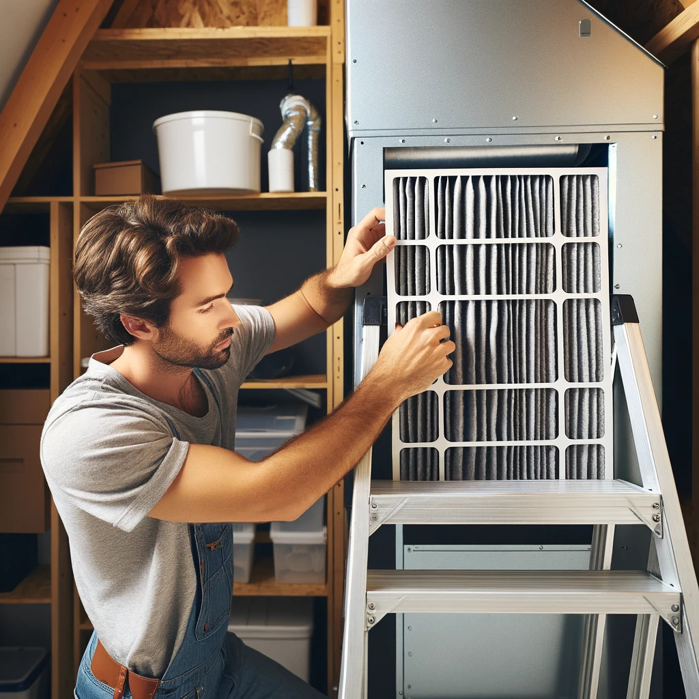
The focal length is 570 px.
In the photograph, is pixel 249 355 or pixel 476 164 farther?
pixel 249 355

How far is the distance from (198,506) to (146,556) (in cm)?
24

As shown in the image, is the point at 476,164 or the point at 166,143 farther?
the point at 166,143

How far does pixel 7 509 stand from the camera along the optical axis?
1.83m

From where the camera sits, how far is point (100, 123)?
2.05 meters

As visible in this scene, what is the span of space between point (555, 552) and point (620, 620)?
0.60 ft

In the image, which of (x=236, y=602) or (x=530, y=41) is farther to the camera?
(x=236, y=602)

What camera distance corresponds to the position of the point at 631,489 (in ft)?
3.27

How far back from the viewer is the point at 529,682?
4.22ft

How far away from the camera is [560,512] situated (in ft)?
3.10

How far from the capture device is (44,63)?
1.68m

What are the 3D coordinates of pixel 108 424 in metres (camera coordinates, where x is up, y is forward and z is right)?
(-0.13, 0.97, -0.41)

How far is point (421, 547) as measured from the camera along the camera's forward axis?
4.34 ft

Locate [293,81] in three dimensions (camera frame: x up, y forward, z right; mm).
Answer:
(970, 2064, -204)

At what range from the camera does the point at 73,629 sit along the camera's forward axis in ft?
6.24

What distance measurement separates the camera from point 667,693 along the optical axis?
5.40ft

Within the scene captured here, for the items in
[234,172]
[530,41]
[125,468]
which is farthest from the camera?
[234,172]

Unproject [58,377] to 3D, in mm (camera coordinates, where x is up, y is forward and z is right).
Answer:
(-91, 1839, -939)

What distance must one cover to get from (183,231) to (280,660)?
4.76 feet

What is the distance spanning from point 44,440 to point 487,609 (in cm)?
82

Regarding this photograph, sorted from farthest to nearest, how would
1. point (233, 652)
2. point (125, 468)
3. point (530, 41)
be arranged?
1. point (233, 652)
2. point (530, 41)
3. point (125, 468)

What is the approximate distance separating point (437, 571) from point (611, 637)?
1.74ft

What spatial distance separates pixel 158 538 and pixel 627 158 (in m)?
1.19
